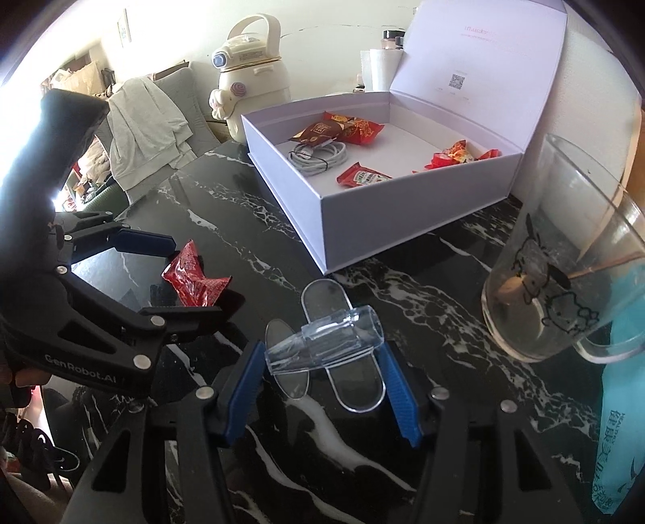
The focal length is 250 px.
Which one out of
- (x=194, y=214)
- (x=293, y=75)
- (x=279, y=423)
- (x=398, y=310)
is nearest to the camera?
(x=279, y=423)

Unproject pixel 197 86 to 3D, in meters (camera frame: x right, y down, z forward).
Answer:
(-0.545, -0.852, 0.745)

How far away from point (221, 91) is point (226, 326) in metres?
0.28

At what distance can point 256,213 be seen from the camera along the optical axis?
204 mm

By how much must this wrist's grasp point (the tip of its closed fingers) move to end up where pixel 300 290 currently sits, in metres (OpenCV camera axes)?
(-0.014, -0.029, 0.024)

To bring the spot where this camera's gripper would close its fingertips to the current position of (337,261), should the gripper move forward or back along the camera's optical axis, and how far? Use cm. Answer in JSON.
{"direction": "forward", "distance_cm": 2.7}

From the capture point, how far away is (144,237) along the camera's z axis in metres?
0.15

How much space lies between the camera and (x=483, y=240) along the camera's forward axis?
0.555 feet

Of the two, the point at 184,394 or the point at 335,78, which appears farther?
the point at 335,78

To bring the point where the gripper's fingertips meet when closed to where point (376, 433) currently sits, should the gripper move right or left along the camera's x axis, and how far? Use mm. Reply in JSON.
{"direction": "right", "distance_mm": 26}

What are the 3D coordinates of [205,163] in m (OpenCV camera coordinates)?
(-0.157, -0.158, 0.287)

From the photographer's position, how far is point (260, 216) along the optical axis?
201 mm

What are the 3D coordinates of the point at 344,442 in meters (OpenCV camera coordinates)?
(0.011, 0.078, 0.100)

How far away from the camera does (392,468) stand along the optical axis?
89mm

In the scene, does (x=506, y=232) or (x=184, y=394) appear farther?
(x=506, y=232)

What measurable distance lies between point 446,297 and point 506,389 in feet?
0.23

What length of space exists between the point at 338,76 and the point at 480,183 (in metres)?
0.53

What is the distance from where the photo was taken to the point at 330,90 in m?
0.51

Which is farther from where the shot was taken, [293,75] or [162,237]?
[293,75]

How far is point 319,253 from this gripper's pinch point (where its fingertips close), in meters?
0.06

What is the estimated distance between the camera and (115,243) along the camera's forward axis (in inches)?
5.19

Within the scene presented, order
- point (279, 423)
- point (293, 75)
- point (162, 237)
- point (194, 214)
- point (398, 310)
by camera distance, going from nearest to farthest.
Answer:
point (279, 423)
point (398, 310)
point (162, 237)
point (194, 214)
point (293, 75)

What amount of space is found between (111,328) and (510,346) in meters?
0.20

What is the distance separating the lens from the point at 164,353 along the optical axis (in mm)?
132

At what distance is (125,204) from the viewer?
666 mm

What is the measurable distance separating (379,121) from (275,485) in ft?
1.37

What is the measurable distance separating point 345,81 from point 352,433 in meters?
0.67
